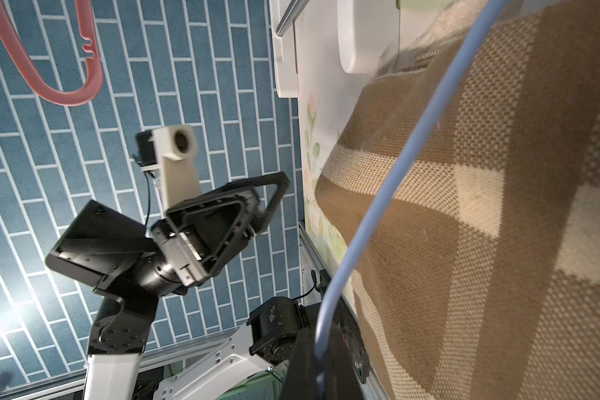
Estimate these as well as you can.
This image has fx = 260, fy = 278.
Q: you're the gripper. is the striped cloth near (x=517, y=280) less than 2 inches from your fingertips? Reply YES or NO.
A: NO
